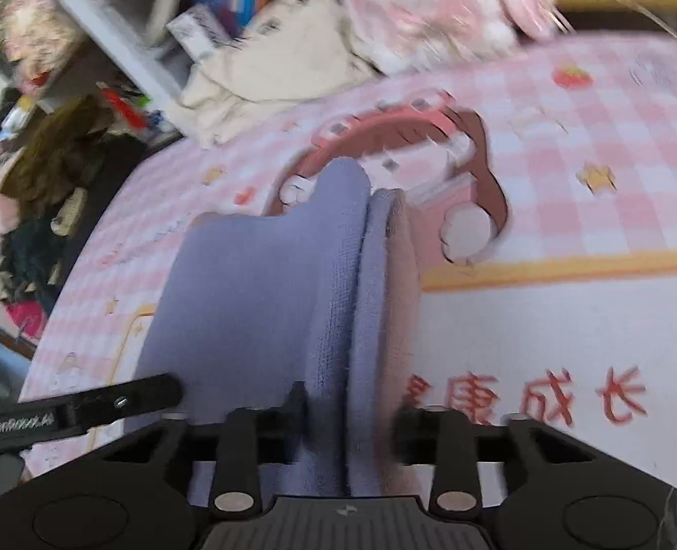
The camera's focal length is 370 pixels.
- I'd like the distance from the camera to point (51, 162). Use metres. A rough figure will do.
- 0.56 m
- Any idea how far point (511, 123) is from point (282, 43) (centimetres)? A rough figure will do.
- 32 cm
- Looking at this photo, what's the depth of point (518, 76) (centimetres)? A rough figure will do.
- 29 cm
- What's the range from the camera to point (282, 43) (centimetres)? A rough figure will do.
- 42 cm
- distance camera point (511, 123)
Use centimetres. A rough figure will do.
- 26 cm
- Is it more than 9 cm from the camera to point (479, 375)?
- yes
